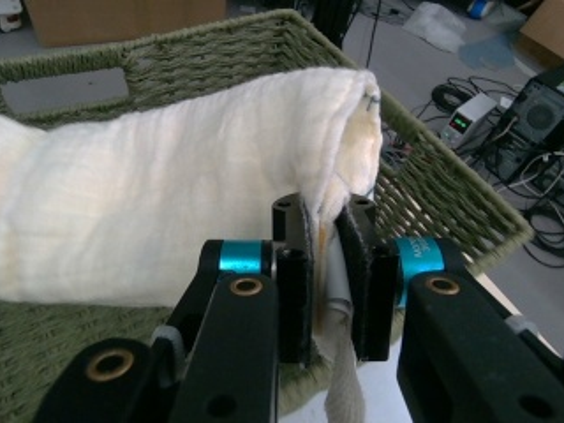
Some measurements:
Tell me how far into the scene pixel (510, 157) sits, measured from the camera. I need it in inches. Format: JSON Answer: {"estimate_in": 54.1}
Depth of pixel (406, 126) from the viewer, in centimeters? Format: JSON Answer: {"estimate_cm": 26.4}
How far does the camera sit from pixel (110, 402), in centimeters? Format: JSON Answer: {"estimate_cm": 4.6}
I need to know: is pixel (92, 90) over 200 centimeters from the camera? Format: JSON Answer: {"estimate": false}
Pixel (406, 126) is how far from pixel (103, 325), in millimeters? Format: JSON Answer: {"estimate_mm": 248}
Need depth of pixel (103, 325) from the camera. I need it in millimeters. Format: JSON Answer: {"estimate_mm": 259}
